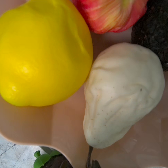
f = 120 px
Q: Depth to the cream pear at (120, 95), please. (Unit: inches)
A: 3.2 in
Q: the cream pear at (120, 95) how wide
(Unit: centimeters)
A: 5.3 cm
